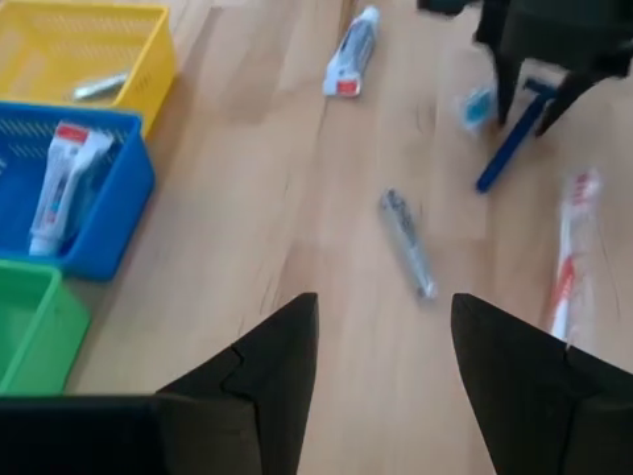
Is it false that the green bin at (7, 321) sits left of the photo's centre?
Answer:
No.
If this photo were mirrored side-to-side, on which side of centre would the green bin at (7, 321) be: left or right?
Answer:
Right.
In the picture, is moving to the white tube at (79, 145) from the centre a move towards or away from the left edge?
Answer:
Towards.
